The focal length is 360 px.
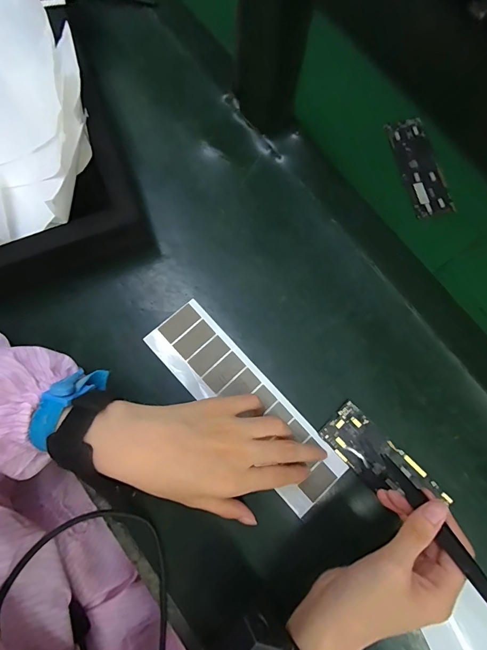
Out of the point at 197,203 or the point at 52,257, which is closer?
the point at 52,257

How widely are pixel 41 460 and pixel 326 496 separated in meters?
0.248

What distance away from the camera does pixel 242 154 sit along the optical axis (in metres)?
0.398

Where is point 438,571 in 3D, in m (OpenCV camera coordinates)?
(0.136, 0.171, 0.251)

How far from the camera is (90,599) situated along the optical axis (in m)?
0.343

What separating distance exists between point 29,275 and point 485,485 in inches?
18.59

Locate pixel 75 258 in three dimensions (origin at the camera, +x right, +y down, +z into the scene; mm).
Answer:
(-165, -65, 355)

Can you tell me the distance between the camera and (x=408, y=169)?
40.0cm

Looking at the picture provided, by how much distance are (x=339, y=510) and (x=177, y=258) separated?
286 millimetres

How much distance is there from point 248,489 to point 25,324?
0.268 m

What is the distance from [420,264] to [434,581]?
27.1cm

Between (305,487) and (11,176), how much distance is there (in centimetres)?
42.3

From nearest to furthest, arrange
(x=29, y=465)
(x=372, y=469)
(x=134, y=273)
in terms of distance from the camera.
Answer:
(x=29, y=465), (x=372, y=469), (x=134, y=273)

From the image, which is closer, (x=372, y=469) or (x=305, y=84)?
(x=372, y=469)

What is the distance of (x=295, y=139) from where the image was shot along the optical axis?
1.306 feet

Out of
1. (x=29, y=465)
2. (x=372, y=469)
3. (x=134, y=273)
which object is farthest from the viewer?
(x=134, y=273)

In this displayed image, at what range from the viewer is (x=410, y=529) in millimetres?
256

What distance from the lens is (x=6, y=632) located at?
256 millimetres

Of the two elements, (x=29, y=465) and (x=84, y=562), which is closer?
(x=29, y=465)

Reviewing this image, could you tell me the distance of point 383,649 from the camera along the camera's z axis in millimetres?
304

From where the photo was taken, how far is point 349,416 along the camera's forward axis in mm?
340

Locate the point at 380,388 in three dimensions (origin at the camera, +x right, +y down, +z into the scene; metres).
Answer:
(0.133, 0.061, 0.348)

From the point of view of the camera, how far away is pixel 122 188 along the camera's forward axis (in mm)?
339
